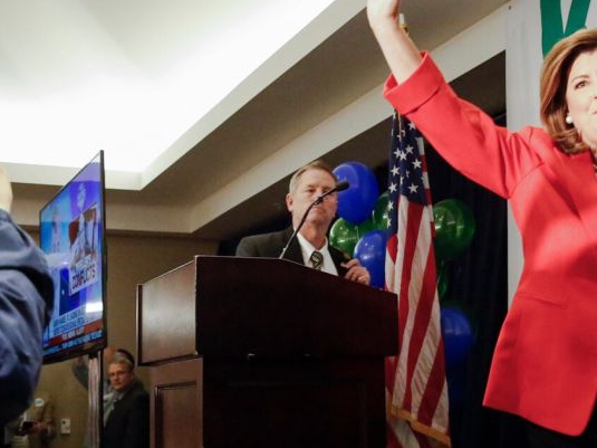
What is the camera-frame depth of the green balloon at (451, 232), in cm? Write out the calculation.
Opposite edges: (453, 198), (453, 258)
Real size across the line of sight ≈ 25.8 cm
Apparent size = 258 − 198 = 60 px
Focal length ≈ 1000 px
Depth = focal length × real size / apparent size = 1000 × 25.8 / 60 = 430.0 cm
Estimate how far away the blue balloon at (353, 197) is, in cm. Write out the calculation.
Opposite edges: (356, 161), (357, 225)
Real size across the line of sight ≈ 27.6 cm
Apparent size = √((357 − 356)² + (225 − 161)²) = 64 px
Depth = focal length × real size / apparent size = 1000 × 27.6 / 64 = 431.2 cm
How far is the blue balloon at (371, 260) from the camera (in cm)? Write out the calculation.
Opposite edges: (379, 229), (374, 287)
Real size across the line of sight ≈ 24.8 cm
Apparent size = √((379 − 374)² + (287 − 229)²) = 58 px
Depth = focal length × real size / apparent size = 1000 × 24.8 / 58 = 427.6 cm
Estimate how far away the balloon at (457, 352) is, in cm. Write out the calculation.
Opposite edges: (443, 306), (454, 399)
Real size across the line of sight ≈ 38.5 cm
Apparent size = √((454 − 443)² + (399 − 306)²) = 94 px
Depth = focal length × real size / apparent size = 1000 × 38.5 / 94 = 409.6 cm
